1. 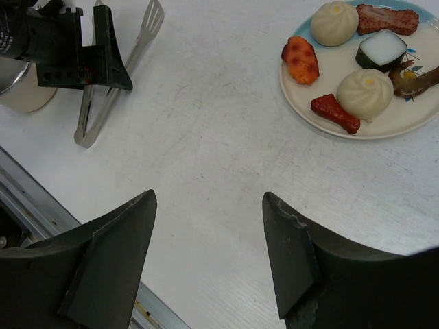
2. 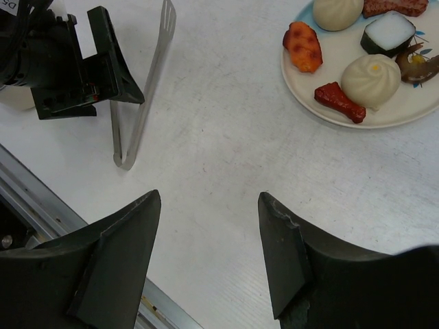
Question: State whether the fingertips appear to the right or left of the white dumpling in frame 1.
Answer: left

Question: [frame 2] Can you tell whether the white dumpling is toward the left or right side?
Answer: right

